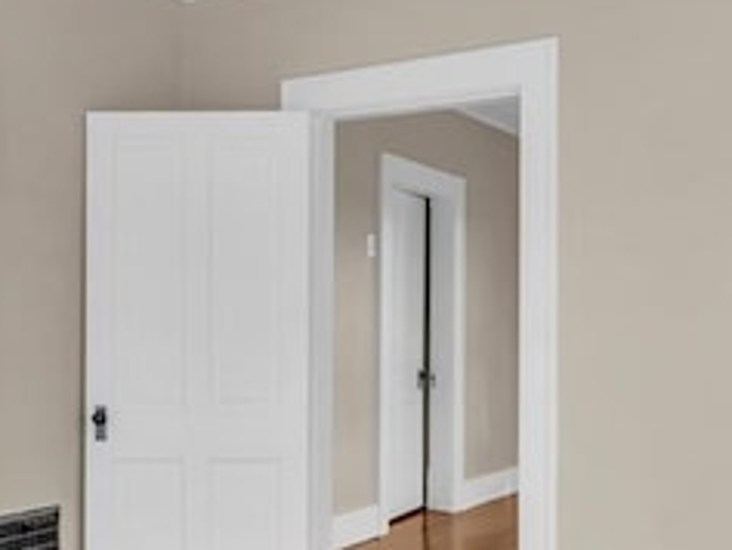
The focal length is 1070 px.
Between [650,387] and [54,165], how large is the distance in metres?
2.26

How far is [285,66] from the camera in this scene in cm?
433

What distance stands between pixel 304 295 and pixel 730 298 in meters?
1.54

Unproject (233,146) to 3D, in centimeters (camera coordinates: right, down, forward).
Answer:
(-52, -49, 414)

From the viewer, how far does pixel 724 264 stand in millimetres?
3385

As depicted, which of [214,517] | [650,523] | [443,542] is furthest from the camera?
[443,542]

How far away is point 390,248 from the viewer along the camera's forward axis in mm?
6507

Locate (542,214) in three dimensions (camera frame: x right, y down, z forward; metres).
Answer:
(0.58, -0.20, 3.69)

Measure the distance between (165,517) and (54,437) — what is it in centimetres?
53

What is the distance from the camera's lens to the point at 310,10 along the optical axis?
14.0 ft

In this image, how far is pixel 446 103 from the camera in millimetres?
4034

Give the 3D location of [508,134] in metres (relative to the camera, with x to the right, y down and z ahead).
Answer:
(0.98, -0.98, 7.72)

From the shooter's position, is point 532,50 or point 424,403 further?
point 424,403

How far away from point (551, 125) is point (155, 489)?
1.99 metres

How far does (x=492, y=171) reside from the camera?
7.52 meters

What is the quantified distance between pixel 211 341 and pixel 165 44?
134cm

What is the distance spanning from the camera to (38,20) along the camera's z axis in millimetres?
3908

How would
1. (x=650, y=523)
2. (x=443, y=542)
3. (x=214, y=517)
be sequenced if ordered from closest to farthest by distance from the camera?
(x=650, y=523) < (x=214, y=517) < (x=443, y=542)

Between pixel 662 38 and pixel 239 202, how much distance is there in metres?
1.62

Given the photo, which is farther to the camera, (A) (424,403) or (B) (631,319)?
(A) (424,403)

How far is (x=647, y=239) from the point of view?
3514 millimetres

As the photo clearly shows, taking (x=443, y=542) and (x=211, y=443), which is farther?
(x=443, y=542)

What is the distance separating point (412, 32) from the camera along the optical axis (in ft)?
13.2
